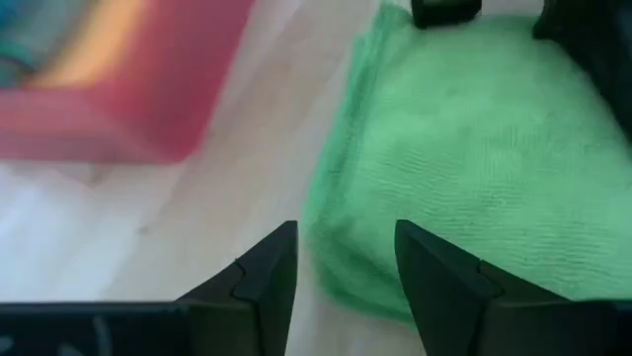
Operator: Please tell me the depth of the spot at pixel [424, 336] as seen from the camera. Use cm.
Robot: 8.5
Operator: Please tell me the depth of the spot at pixel [37, 70] as seen from the camera. Use cm.
Robot: 13.5
Operator: Please tell me the depth of the spot at pixel [558, 201] as seen from the camera. Use cm.
Robot: 11.5
Operator: Please tell me the depth of the spot at pixel [227, 118] as seen from the camera. Use cm.
Robot: 18.5
Operator: Please tell me the depth of the spot at pixel [126, 58] as seen from the camera. Use cm.
Robot: 14.0
Operator: Please tell me the depth of the spot at pixel [446, 275] as seen from the camera. Use cm.
Robot: 7.1
Operator: How far into the scene is the spot at pixel [551, 28], counting from the camera (cm)?
Robot: 13.9
Operator: How long would a straight line from the spot at pixel [424, 336] to the spot at pixel [126, 58] be (cm)?
Robot: 15.7
